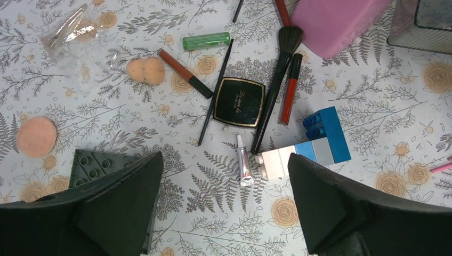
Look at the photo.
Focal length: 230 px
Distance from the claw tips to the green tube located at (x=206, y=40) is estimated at 0.235 metres.
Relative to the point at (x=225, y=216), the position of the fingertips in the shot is higher.
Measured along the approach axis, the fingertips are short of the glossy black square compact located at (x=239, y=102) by 0.149 metres.
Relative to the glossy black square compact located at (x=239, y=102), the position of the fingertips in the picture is lower.
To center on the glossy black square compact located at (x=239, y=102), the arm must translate right.
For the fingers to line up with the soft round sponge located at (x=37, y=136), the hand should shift 0.280 metres left.
